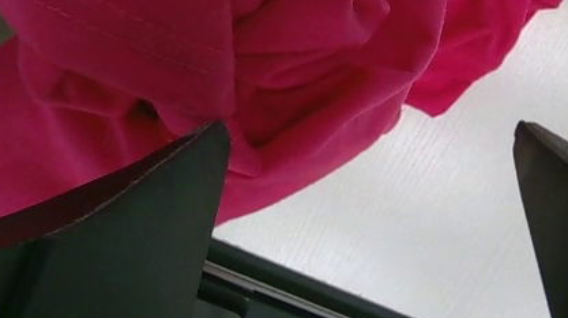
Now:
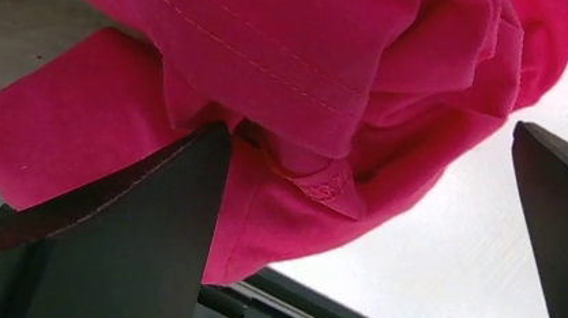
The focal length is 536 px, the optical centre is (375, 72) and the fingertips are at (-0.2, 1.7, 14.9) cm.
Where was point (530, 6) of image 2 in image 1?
out of view
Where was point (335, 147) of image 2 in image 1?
[207, 105]
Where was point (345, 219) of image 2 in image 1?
[240, 177]
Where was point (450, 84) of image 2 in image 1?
[335, 40]
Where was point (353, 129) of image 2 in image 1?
[230, 88]
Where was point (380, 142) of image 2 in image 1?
[281, 104]
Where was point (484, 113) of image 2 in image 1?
[393, 69]
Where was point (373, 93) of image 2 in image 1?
[249, 53]
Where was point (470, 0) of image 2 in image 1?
out of view
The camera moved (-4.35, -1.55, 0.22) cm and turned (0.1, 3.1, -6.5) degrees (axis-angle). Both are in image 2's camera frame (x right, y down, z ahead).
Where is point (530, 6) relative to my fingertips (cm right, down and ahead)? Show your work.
Match in image 1: out of view, so can't triangulate
Estimated depth ≈ 32.5 cm
Right of the camera = (x - centre x) × depth / focal length = (530 - 375) × 32.5 / 536 = 9.4 cm
Down from the camera = (y - centre y) × depth / focal length = (6 - 72) × 32.5 / 536 = -4.0 cm
Offset = (right, down, depth) - fingertips = (9.4, -4.0, 32.5) - (-0.2, 1.7, 14.9) = (9.6, -5.7, 17.6) cm
Would the fingertips close on that exact spot? no
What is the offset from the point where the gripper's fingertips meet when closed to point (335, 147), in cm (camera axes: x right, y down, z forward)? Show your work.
Match in image 1: (207, 105)
Lens distortion: small
Corrected for the turn = (207, 105) rotated by (-0.1, -3.1, 6.5) degrees = (172, 85)
Parallax in x = 172 - 335 = -163 px
Pixels from centre = 172 - 375 = -203 px
Depth = (focal length × move right - pixels from centre × move ahead) / parallax = (536 × (-4.35) - (-203) × 0.22) / (-163) = (-2331.6 - (-44.66)) / (-163) = -2286.94 / (-163) = 14.0 cm
Right of the camera = (x - centre x) × depth / focal length = (335 - 375) × 14.0 / 536 = -1.0 cm
Down from the camera = (y - centre y) × depth / focal length = (147 - 72) × 14.0 / 536 = 2.0 cm
Offset = (right, down, depth) - fingertips = (-1.0, 2.0, 14.0) - (-0.2, 1.7, 14.9) = (-0.8, 0.3, -0.9) cm
Would the fingertips close on that exact spot? yes
